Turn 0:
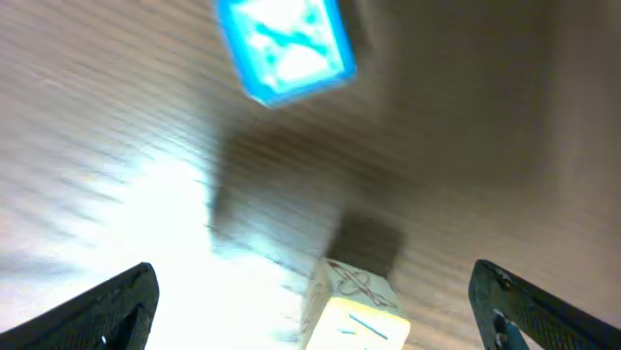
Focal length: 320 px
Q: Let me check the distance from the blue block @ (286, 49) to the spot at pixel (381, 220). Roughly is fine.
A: 76 mm
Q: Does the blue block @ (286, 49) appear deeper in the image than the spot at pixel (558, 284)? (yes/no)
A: no
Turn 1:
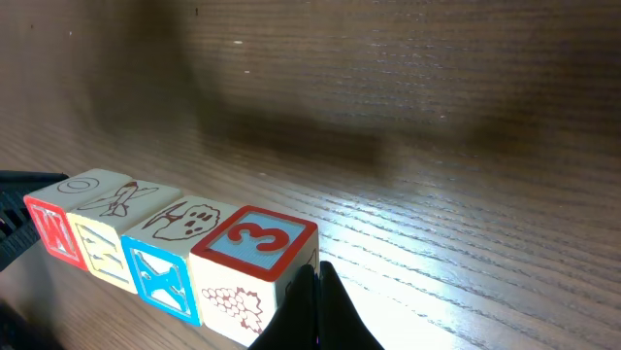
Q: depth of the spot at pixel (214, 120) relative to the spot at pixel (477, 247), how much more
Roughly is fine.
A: 58 mm
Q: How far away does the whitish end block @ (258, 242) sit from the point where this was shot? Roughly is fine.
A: 99 mm
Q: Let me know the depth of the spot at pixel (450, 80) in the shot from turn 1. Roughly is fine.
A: 131 mm
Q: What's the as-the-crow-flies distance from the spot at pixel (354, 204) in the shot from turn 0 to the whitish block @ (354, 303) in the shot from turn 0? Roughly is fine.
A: 39 mm
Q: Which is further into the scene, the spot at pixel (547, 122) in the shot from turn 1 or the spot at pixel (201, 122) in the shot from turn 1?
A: the spot at pixel (201, 122) in the shot from turn 1
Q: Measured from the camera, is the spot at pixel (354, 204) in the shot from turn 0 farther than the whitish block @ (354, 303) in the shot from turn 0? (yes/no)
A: yes
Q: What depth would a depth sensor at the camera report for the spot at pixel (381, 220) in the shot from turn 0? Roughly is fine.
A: 128 mm
